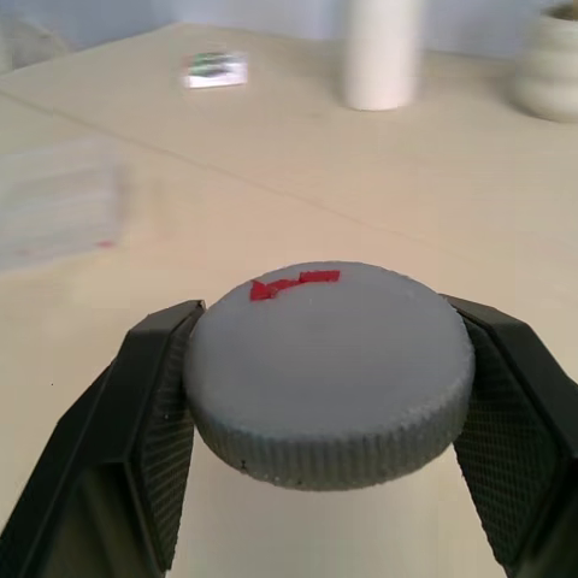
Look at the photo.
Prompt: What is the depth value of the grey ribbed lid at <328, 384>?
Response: About 2.7 inches.

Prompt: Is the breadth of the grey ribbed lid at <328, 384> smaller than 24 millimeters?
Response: No.

